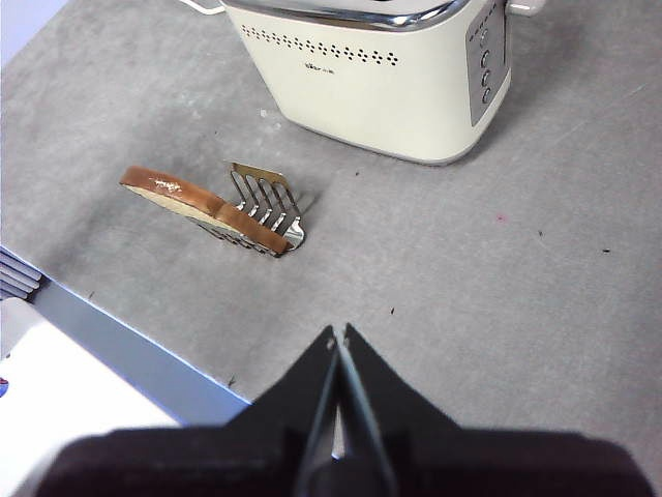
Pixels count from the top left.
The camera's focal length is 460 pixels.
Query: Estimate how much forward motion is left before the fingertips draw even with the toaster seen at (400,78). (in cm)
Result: Roughly 30cm.
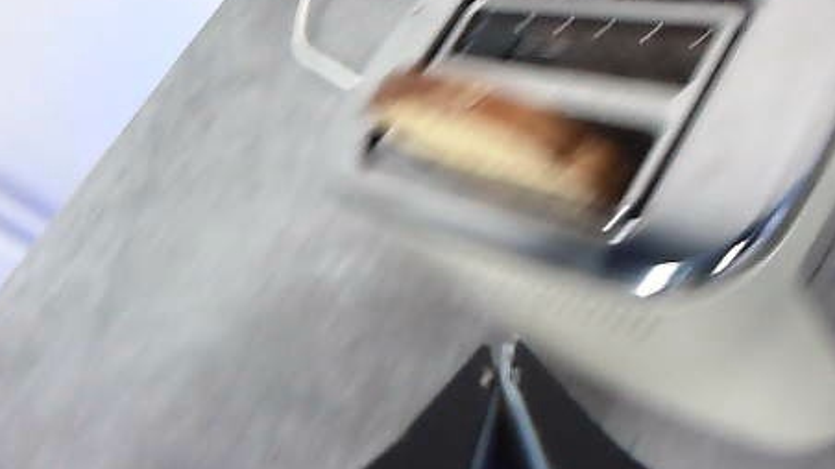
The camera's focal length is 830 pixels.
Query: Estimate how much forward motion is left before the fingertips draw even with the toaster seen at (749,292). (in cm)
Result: Roughly 14cm.
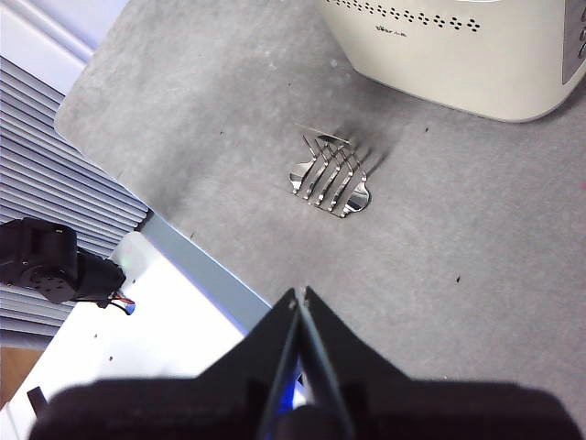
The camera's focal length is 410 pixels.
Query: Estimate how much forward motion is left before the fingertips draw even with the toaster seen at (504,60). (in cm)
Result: Roughly 23cm.
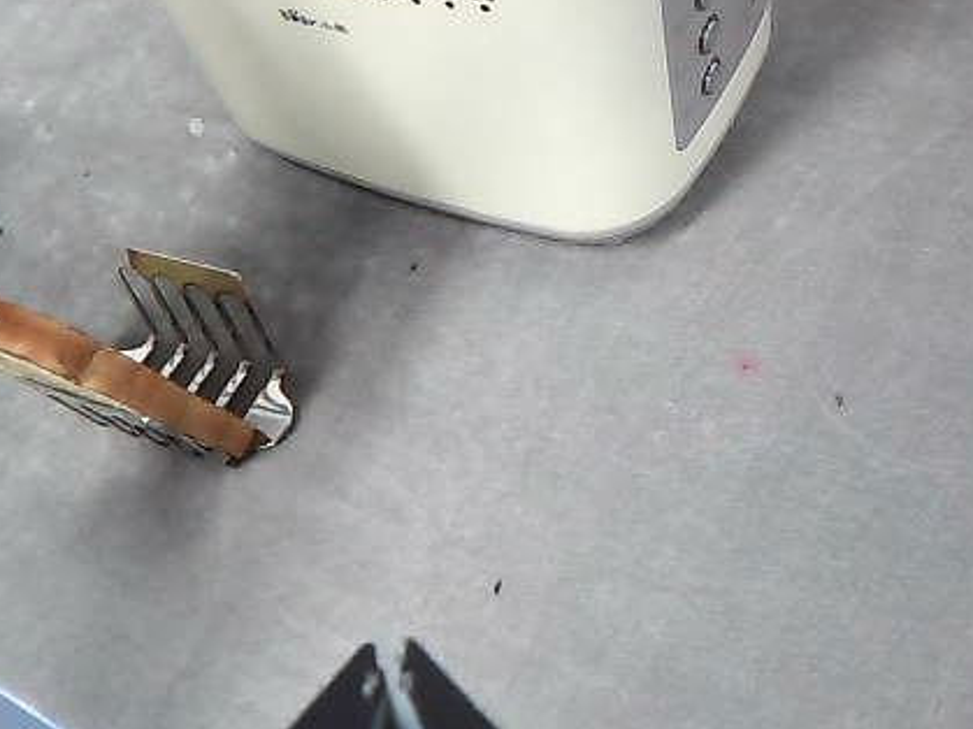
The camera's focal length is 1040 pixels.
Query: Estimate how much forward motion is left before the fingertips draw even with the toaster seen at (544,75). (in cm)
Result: Roughly 29cm.
